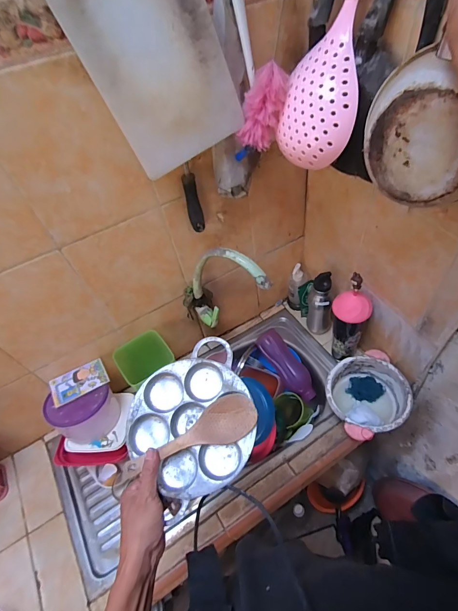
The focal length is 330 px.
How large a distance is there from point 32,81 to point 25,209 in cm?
17.2

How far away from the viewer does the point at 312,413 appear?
89.1 cm

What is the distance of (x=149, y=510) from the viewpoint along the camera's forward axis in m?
0.406

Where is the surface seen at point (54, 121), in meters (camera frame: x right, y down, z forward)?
(-0.242, -0.255, 0.501)

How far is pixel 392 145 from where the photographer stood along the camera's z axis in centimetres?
41.8

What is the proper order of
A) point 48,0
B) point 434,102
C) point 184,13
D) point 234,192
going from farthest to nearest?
point 234,192 > point 184,13 > point 48,0 > point 434,102

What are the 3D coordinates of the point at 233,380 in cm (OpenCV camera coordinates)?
(0.8, 11.4, 48.7)

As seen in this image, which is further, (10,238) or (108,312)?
(108,312)

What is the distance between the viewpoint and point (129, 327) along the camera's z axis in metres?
0.797

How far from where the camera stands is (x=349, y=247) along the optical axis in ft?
2.519

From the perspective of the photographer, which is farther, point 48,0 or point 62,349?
point 62,349

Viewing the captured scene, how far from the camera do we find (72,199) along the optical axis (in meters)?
0.576

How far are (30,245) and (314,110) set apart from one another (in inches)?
19.77

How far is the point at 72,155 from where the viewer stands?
537 mm

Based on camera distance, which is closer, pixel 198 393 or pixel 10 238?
pixel 198 393

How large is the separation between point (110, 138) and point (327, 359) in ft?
2.395

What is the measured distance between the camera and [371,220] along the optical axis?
2.186 feet

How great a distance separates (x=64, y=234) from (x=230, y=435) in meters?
0.441

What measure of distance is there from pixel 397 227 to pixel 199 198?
0.386 m

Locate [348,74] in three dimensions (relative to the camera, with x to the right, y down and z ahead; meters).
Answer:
(0.176, -0.331, 0.492)

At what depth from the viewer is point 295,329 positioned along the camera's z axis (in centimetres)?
100.4

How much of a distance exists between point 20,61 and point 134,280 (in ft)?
1.233

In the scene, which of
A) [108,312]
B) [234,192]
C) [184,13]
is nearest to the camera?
[184,13]
